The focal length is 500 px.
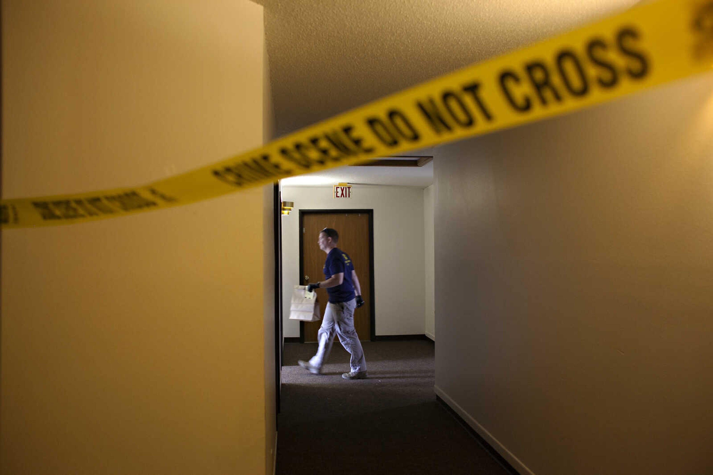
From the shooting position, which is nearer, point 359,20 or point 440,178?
point 359,20

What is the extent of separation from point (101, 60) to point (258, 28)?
0.58 metres

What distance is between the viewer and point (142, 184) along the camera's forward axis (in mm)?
1717

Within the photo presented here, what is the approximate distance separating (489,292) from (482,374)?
61cm

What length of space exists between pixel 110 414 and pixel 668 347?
1939mm

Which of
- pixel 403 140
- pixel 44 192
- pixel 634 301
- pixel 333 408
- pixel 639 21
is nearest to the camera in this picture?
pixel 639 21

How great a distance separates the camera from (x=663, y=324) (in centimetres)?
178

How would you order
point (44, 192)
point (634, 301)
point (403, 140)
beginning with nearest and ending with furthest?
point (403, 140)
point (44, 192)
point (634, 301)

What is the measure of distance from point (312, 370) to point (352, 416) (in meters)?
1.63

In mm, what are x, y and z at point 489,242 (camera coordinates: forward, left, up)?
(3297, -882, -33)

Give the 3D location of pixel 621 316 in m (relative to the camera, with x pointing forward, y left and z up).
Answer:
(2.01, -1.07, -0.32)

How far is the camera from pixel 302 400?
447 cm

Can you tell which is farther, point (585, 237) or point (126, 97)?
point (585, 237)

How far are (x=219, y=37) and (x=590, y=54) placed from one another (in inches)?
61.4

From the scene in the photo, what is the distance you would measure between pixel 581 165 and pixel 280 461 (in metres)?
2.46

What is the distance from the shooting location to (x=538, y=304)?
8.80 ft

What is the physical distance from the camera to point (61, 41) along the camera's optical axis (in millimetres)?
1635

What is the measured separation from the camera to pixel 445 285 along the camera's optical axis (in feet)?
14.0

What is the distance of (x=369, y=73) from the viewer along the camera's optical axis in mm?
2900

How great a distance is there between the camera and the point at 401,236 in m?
7.62

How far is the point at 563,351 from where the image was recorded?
96.0 inches

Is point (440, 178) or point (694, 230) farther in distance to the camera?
point (440, 178)

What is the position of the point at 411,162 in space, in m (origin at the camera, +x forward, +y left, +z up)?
(5.60, -0.62, 0.85)
